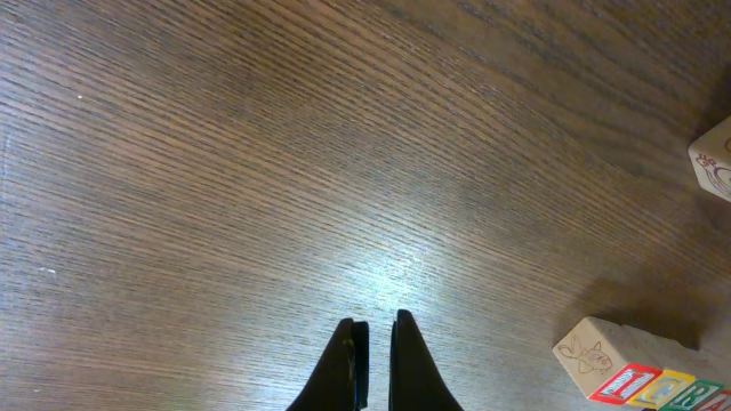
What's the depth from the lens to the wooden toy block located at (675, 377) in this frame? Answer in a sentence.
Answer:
The wooden toy block located at (675, 377) sits 0.192 m from the camera.
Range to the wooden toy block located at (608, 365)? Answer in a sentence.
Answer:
From the viewpoint of this photo, the wooden toy block located at (608, 365) is 0.182 m away.
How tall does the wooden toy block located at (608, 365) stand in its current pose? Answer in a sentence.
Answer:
The wooden toy block located at (608, 365) stands 0.031 m high.
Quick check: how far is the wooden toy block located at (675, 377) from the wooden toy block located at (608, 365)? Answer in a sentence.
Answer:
The vector from the wooden toy block located at (675, 377) to the wooden toy block located at (608, 365) has a length of 0.045 m.
